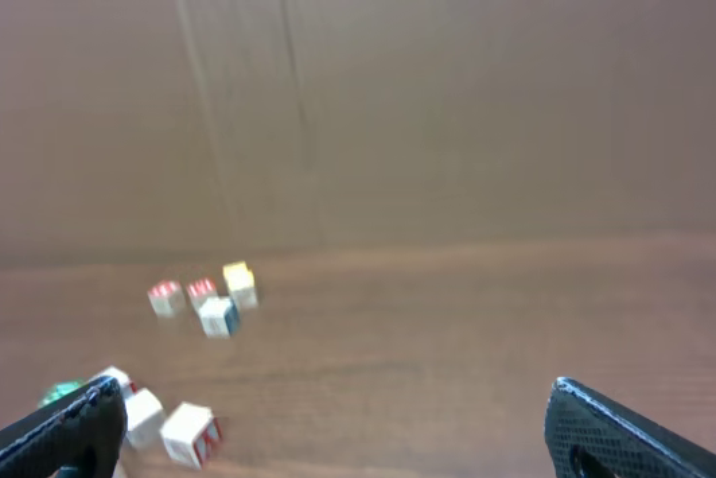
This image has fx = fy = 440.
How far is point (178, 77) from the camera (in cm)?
60.8
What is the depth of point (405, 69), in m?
0.54
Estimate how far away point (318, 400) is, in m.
0.38
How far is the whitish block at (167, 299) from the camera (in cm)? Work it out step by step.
Real span ≈ 4.8 cm
Edge pixels: (161, 281), (173, 316)
Span in the image = √((173 - 161)² + (316 - 281)²) = 37 px
Depth = focal length × real span / span in the image = 440 × 4.8 / 37 = 57.1 cm
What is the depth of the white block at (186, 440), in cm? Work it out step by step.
Real span ≈ 5.0 cm
Edge pixels: (172, 459), (211, 409)
Span in the image = √((211 - 172)² + (459 - 409)²) = 63 px
Depth = focal length × real span / span in the image = 440 × 5.0 / 63 = 34.9 cm
